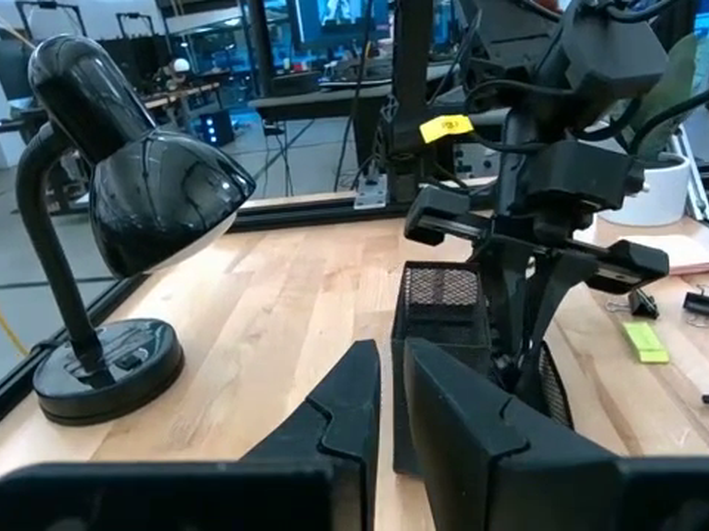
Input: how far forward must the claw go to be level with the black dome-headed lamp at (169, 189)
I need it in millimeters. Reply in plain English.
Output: In the pointing direction, the distance still to close between the jaws and the black dome-headed lamp at (169, 189) is 242 millimeters.
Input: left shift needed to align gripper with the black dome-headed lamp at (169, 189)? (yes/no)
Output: yes
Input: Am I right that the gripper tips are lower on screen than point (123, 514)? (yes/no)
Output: No.
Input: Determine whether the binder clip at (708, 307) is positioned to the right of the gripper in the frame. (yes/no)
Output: yes
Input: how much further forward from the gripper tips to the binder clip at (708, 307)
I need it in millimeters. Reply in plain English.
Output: The binder clip at (708, 307) lies ahead of the gripper tips, along the gripper axis, by 281 millimeters.
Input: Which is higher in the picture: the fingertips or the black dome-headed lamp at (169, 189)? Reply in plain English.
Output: In the picture, the black dome-headed lamp at (169, 189) appears higher than the fingertips.
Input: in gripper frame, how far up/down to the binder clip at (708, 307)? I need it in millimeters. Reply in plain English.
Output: For the arm to point straight at the binder clip at (708, 307), its up/down shift in the gripper frame is 115 millimeters down.
